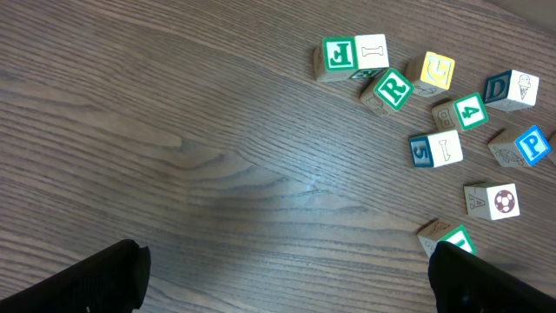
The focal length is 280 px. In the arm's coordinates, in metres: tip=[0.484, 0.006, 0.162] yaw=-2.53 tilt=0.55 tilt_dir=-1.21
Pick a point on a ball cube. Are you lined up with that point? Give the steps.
Ball cube: at (491, 198)
Going straight down, the gripper lands at: (250, 206)
Gap right in the picture ≈ 0.220 m
Gap up in the picture ≈ 0.008 m
Picture right, in the arm's axes = (cos(yaw), sin(yaw)) = (cos(-2.53), sin(-2.53)) = (-0.819, -0.574)
Picture up, in the arm's axes = (-sin(yaw), cos(yaw)) = (0.574, -0.819)
Move = gap right * picture right + gap up * picture up = 0.220 * (-0.819, -0.574) + 0.008 * (0.574, -0.819) = (-0.176, -0.133) m
New position = tip + move = (0.484, 0.006) + (-0.176, -0.133) = (0.308, -0.127) m
Length of the move = sqrt((-0.176)^2 + (-0.133)^2) = 0.221 m
Lined up (within 0.02 m)? 0.221 >= 0.02, so no
